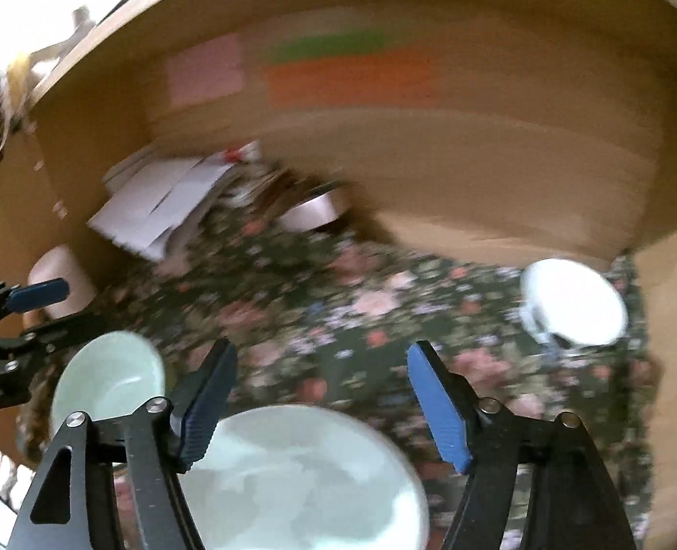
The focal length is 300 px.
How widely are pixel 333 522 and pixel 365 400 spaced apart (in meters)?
0.12

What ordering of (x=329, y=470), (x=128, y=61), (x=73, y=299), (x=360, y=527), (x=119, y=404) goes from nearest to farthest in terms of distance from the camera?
(x=360, y=527) < (x=329, y=470) < (x=119, y=404) < (x=73, y=299) < (x=128, y=61)

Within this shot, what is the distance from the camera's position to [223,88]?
1.091 feet

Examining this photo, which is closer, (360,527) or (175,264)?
(360,527)

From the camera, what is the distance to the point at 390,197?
37.5 centimetres

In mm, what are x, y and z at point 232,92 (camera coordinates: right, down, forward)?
(-141, -248, 334)

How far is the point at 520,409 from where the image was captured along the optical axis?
0.22 metres

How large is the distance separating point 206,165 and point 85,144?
0.22m

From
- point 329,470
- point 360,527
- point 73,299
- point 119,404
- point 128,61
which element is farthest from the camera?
point 128,61

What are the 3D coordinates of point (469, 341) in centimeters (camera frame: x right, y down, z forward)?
(13.9, 7.0, 29.0)

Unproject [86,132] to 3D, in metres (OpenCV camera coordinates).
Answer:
(-0.377, -0.216, 0.290)

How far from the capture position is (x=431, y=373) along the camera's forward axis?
9.1 cm

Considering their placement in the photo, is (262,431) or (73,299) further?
(73,299)

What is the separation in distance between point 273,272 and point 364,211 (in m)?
0.15

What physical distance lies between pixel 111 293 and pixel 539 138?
58.4cm

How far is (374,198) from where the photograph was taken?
1.260ft

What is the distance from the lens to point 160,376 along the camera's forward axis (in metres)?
0.22

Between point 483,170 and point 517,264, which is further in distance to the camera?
point 517,264

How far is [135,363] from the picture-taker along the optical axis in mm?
253

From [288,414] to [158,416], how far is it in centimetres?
17.3

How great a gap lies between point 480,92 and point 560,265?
226mm

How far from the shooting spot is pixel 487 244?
1.194 ft

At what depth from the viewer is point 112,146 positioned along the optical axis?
13.63 inches
